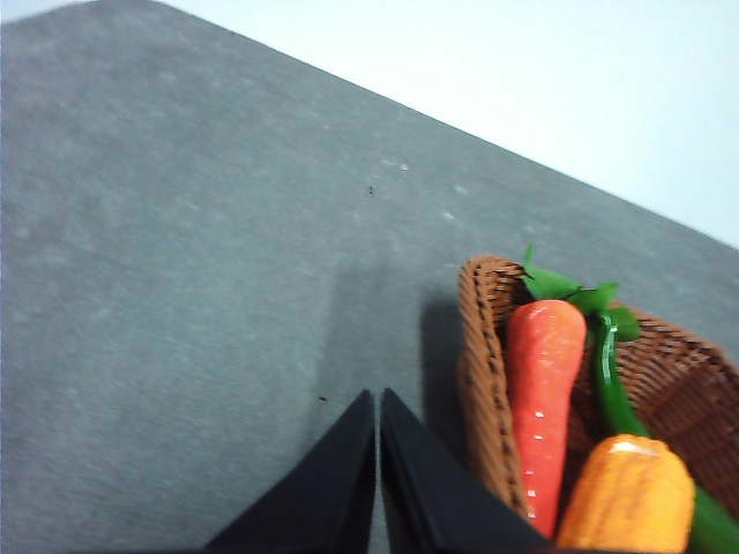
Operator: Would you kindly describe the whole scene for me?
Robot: A brown basket sits at the lower right on a flat grey surface, holding a red carrot-like item with a green top, an orange-yellow item and something long and green. Dark gripper fingers reach in from the bottom edge, and the area beyond the surface is pale. The left side of the surface is mostly empty.
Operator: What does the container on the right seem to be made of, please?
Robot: It seems to be made of a woven, wicker-like material.
Operator: What's the spatial distance between the table near 174,255 and the spot at 47,471 in centimeters?
Robot: 14.5
Operator: need distance the spot at 552,528 to the spot at 701,32
Use centimeters.
Robot: 66.8
Operator: How far away does the spot at 47,471 sit from the point where this was shot in centimeters?
Robot: 19.5
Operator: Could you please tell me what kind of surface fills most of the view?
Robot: It is a plain, dark grey surface with a few small specks on it.
Operator: What distance separates the spot at 472,181 from the spot at 570,425 in centimeters?
Robot: 34.7
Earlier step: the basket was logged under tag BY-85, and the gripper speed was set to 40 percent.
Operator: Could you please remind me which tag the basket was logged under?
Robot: Tag BY-85.
